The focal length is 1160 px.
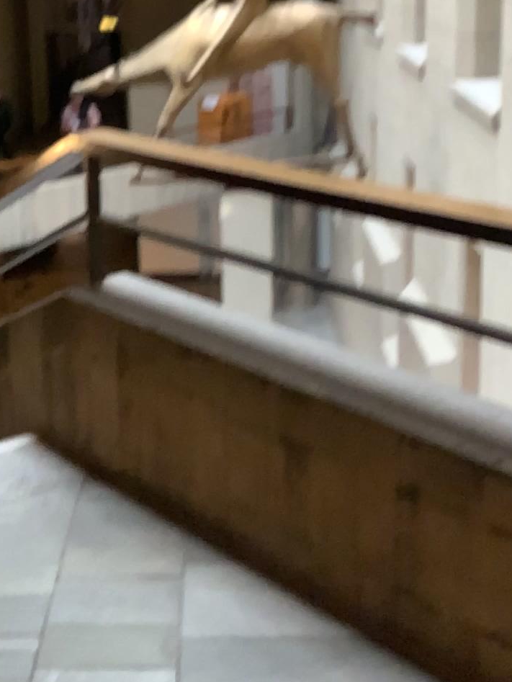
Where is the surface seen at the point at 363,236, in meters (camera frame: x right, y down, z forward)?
(0.24, -0.23, 2.56)

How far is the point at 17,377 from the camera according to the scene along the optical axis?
12.3 ft

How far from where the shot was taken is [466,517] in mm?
2397

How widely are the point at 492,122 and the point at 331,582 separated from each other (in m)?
1.09

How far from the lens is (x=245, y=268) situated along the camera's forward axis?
2.96 metres

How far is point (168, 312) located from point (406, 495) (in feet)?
2.78

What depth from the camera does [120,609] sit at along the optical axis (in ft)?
8.52

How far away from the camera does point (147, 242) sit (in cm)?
322

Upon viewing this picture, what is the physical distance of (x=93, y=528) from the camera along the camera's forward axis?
2948mm

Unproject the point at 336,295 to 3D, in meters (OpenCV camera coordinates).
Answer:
(0.18, -0.10, 2.69)

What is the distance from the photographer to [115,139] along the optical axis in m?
3.20

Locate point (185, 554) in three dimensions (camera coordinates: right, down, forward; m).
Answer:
(-0.17, 0.51, 2.84)

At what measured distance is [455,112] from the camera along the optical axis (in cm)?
235

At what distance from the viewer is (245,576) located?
274 centimetres
